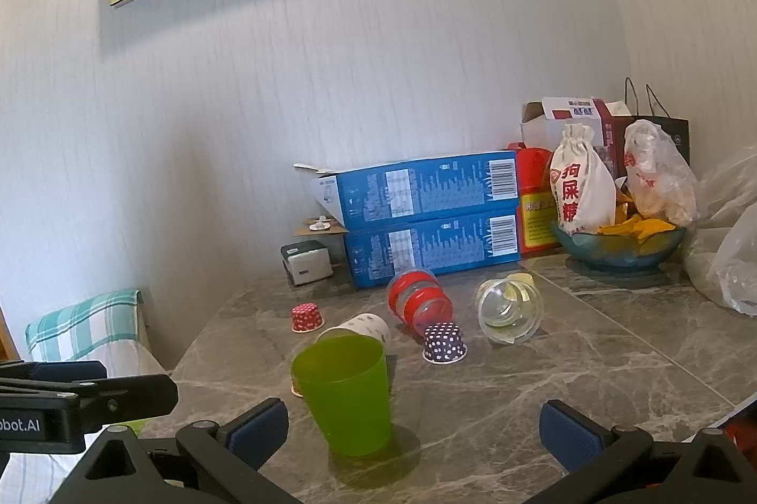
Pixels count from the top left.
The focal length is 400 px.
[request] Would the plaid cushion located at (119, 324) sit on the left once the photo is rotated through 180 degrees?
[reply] no
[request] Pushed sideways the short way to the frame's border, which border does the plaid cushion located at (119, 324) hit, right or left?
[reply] left
